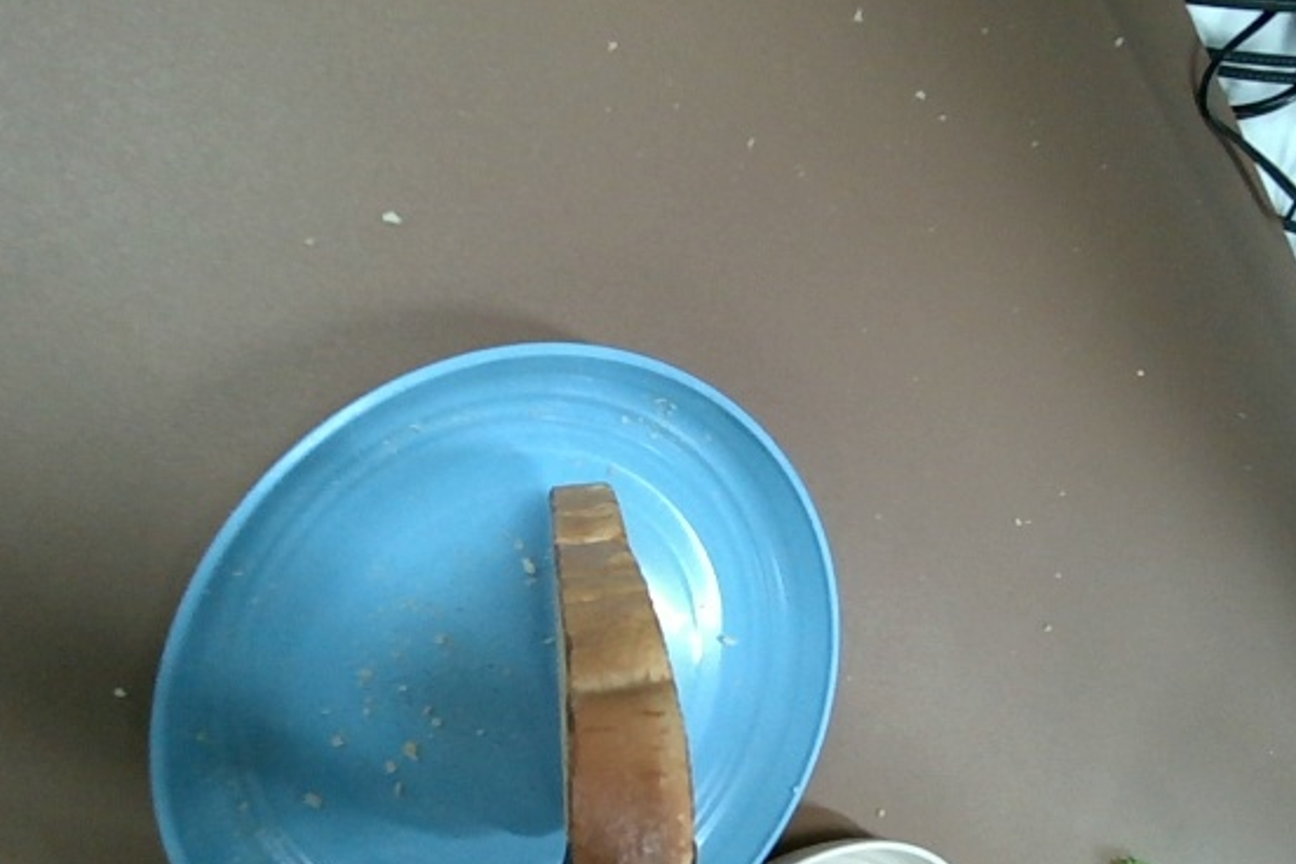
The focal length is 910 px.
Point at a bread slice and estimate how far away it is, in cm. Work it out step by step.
Location: (628, 790)
Endpoints: (563, 709), (678, 703)
Span in the image = √((678 − 563)² + (709 − 703)²) = 115 px
Physical span ≈ 1.7 cm
Distance from the camera = focal length × physical span ÷ span in the image = 910 × 1.7 ÷ 115 = 13.5 cm
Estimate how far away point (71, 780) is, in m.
0.215
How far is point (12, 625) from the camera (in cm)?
20.3
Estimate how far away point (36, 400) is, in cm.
19.8
